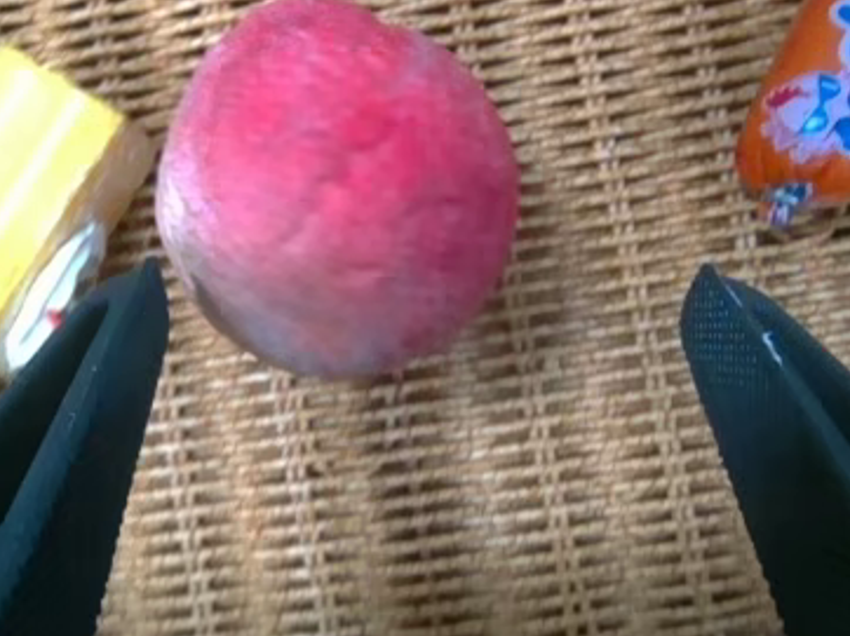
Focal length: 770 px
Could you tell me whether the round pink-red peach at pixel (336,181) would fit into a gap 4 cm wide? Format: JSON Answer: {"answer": false}
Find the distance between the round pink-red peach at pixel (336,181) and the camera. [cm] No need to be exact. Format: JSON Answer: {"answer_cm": 12}
